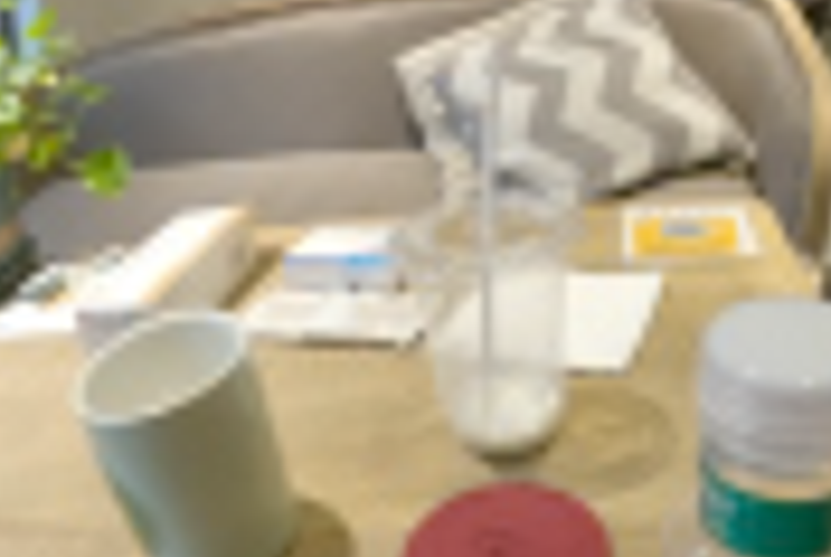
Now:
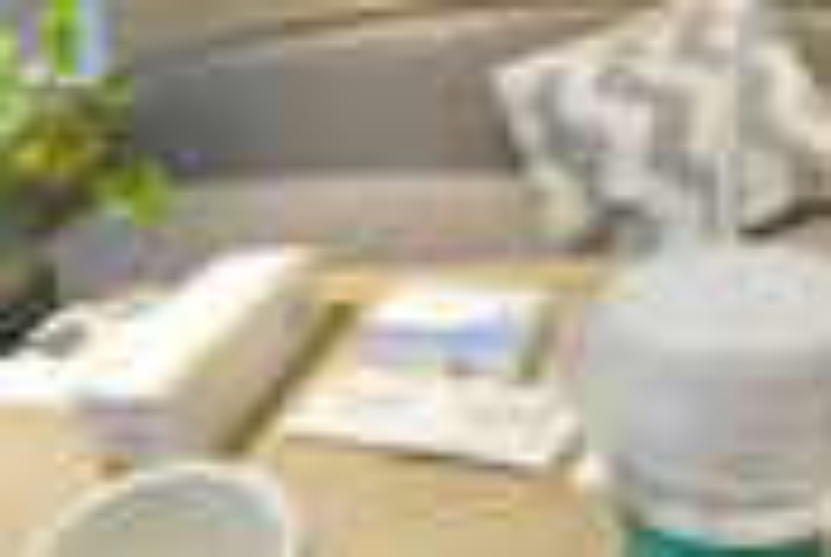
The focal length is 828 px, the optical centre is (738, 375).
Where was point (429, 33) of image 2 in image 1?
[342, 23]
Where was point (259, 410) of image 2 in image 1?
hidden
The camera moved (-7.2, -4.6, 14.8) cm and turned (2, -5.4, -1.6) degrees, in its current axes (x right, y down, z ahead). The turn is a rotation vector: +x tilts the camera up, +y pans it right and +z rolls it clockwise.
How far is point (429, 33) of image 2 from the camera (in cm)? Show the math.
Same point in image 1: (342, 23)
Lens distortion: too large to triangulate
Depth: about 128.7 cm
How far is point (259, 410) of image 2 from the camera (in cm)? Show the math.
Same point in image 1: hidden, so can't triangulate
Depth: about 37.7 cm
